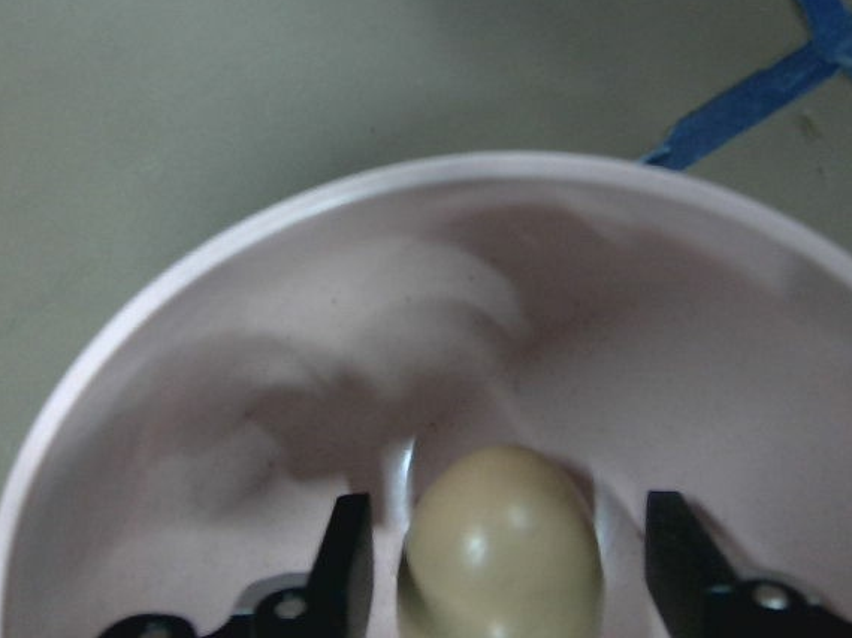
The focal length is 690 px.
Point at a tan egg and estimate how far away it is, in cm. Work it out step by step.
Location: (501, 550)
Edge pixels: (405, 541), (597, 541)
Span in the image = 597 - 405 = 192 px
Real span ≈ 3.8 cm
Distance = focal length · real span / span in the image = 690 · 3.8 / 192 = 13.7 cm
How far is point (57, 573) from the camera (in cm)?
10.5
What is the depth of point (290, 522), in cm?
15.1
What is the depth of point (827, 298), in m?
0.154
